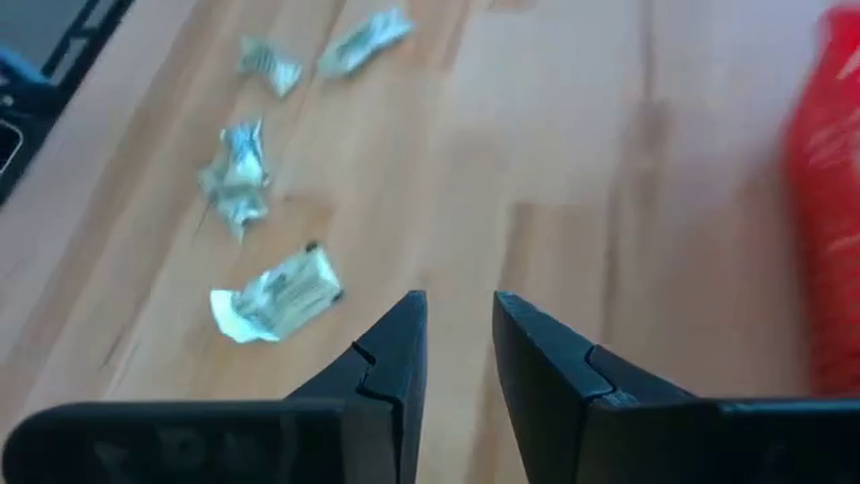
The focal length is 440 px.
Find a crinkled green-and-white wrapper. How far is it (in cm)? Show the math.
Position in the image: (261, 311)
Endpoints: (219, 328), (335, 273)
Span in pixels = sqrt((335 - 219)^2 + (328 - 273)^2) = 128 px
True span: about 5.7 cm
Distance = focal length * true span / span in pixels = 440 * 5.7 / 128 = 19.6 cm
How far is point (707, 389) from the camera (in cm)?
16.0
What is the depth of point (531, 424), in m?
0.087
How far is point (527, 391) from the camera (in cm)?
8.7
